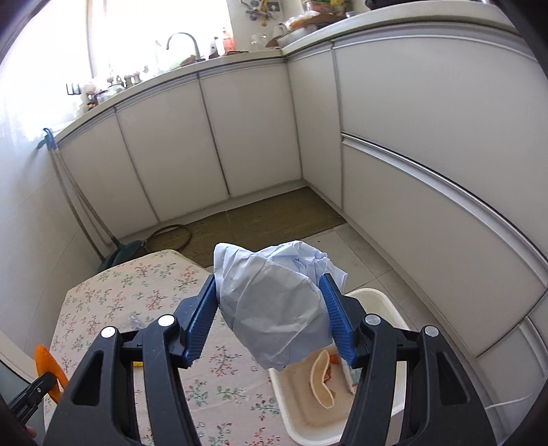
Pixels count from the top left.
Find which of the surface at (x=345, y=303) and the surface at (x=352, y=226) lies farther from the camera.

The surface at (x=352, y=226)

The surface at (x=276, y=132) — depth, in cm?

About 94.4 centimetres

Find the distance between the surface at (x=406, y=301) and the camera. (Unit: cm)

About 54.0 centimetres

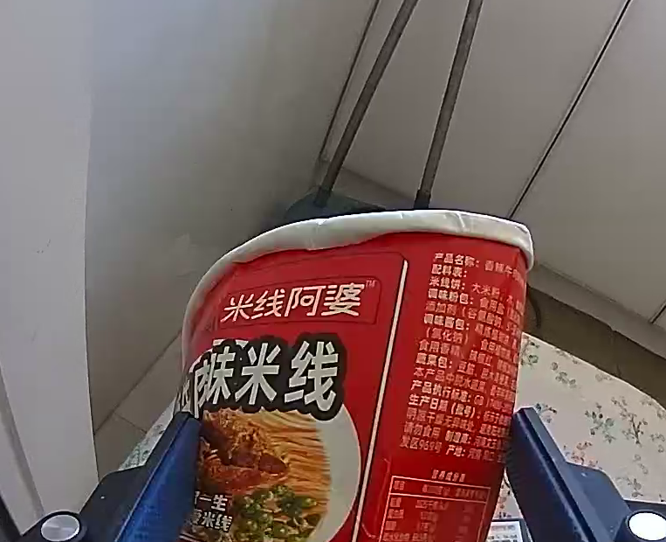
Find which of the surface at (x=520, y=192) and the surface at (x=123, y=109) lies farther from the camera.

The surface at (x=520, y=192)

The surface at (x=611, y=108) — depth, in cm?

About 84.3 centimetres

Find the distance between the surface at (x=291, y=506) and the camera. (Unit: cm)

About 9.7 centimetres

